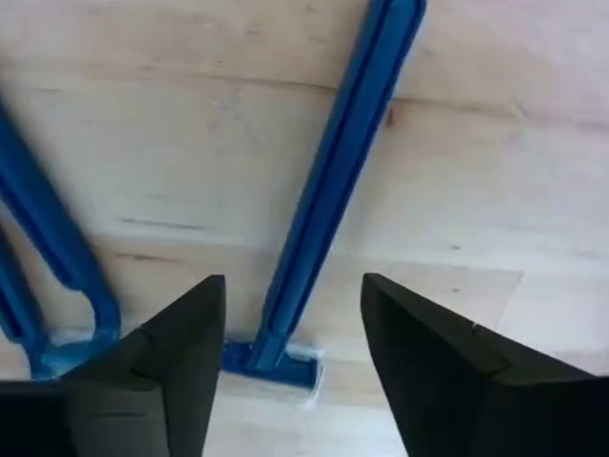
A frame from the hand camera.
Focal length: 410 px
Q1. I want to know how far the surface at (88, 127) is from the camera.
(a) 9.4 cm
(b) 5.8 cm
A1. a

Q2. Find the depth of the blue razors at (329, 191).
(a) 9.5 cm
(b) 16.5 cm
A2. a

Q3. How far away does the surface at (56, 371) sit from the point where this was shot?
(a) 22.0 cm
(b) 12.9 cm
A3. b

Q4. What's the distance to the surface at (97, 305) from the camera position?
(a) 22.0 cm
(b) 11.7 cm
A4. b

Q5. What depth would a depth sensor at the camera report for the surface at (88, 315)?
(a) 7.4 cm
(b) 12.8 cm
(c) 4.3 cm
(d) 2.5 cm
A5. b

Q6. The surface at (88, 315) from the blue razors at (329, 191), distance?
(a) 18.7 cm
(b) 9.0 cm
(c) 13.0 cm
A6. b

Q7. How far is the surface at (56, 371) to the surface at (230, 403)?
(a) 6.3 cm
(b) 1.9 cm
(c) 3.4 cm
A7. a

